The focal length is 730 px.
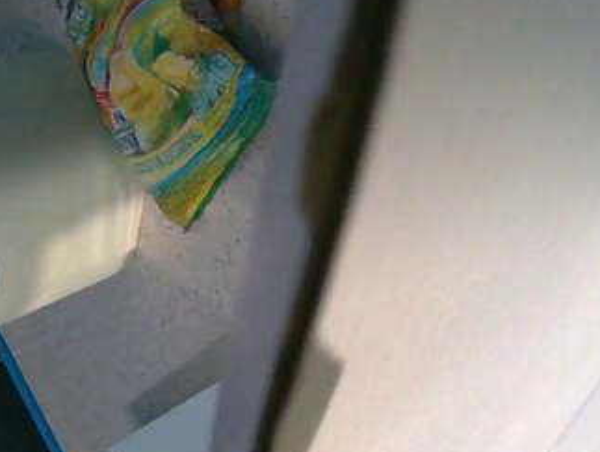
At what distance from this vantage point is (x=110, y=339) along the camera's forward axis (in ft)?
1.72

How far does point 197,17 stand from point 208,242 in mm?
131

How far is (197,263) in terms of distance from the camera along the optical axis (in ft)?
1.33

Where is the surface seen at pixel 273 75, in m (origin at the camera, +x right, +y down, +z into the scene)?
(-0.012, -0.065, 0.319)

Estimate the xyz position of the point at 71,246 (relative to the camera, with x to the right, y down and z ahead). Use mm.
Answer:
(-129, 11, 398)

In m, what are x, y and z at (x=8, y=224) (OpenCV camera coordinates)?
(-0.148, -0.001, 0.355)

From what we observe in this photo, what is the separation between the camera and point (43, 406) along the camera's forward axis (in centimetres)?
68.6

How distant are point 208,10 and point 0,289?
18.7 cm

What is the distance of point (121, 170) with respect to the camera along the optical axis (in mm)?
400

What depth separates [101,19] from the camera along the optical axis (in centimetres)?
32.4

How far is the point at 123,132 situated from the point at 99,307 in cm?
19.5

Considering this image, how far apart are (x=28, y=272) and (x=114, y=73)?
0.12m

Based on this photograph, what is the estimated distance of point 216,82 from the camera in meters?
0.30

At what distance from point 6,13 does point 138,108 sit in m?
0.19

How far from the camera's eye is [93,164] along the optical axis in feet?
1.27

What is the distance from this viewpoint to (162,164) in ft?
1.17

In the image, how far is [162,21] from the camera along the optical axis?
0.30 meters

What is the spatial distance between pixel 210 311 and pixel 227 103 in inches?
5.84
